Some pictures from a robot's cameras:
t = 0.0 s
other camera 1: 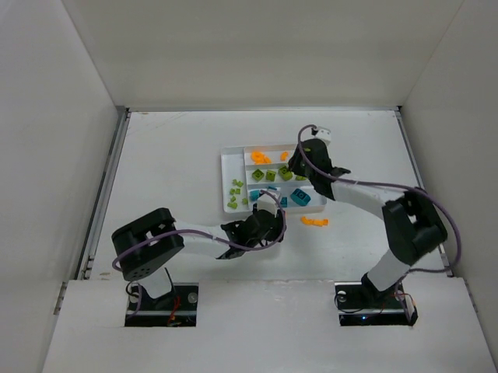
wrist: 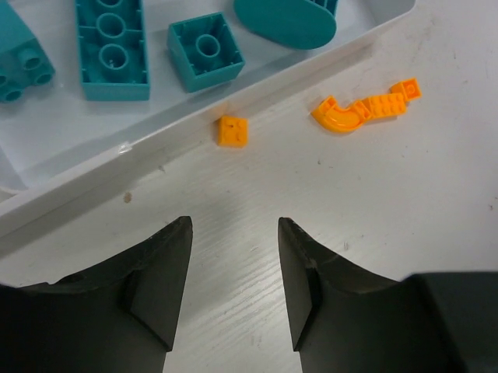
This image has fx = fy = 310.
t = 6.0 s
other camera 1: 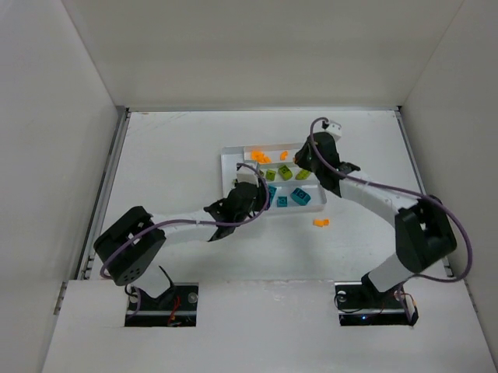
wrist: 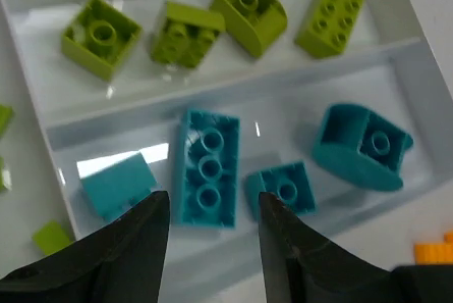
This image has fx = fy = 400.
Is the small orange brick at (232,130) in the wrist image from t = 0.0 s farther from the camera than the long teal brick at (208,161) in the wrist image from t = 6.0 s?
no

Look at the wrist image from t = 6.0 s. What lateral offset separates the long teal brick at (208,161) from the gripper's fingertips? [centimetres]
left: 0.9 cm

